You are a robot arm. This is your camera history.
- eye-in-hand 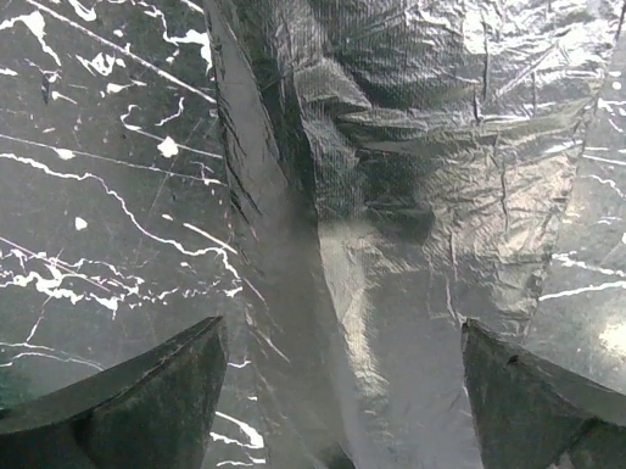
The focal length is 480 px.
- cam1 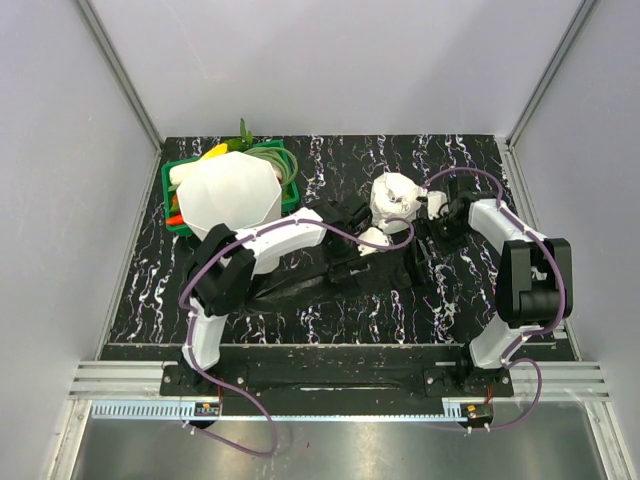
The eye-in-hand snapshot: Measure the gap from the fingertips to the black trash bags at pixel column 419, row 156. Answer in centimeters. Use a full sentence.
From the end effector fingertips to the black trash bags at pixel column 419, row 156 it is 6.3 cm.
